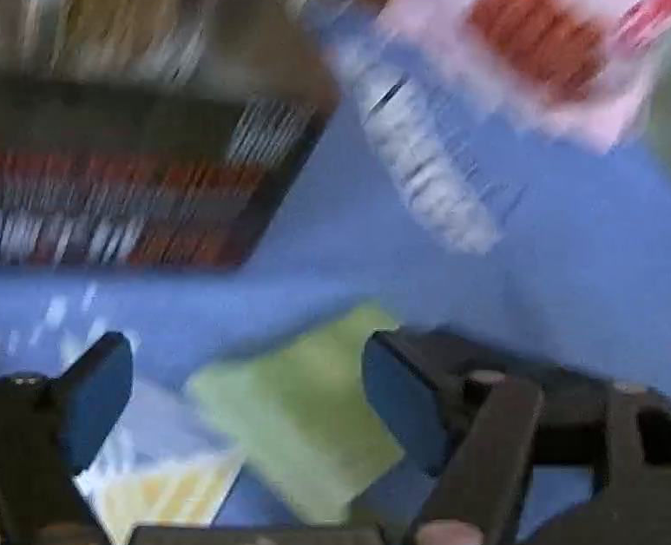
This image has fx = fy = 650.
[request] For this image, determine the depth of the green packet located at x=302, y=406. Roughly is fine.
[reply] I'd estimate 8 inches.
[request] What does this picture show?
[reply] It shows a blurry view of a robot gripper above a blue surface with several flat or packaged items scattered on it.
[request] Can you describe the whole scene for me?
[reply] A dark two-fingered gripper with blue pads reaches over a blue surface, with a flat green square item between its fingers. Around it are a dark box-like item with rows of red and white print, a pale strip-like item, a pink and white item with a reddish-brown patch, and a white and yellow item. The picture is blurred, so the print can't be read.
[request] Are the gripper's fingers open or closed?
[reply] The gripper's fingers are open.
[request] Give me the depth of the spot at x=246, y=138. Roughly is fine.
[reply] I'd estimate 7 inches.
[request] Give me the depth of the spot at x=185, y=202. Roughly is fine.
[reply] Close to 8 inches.
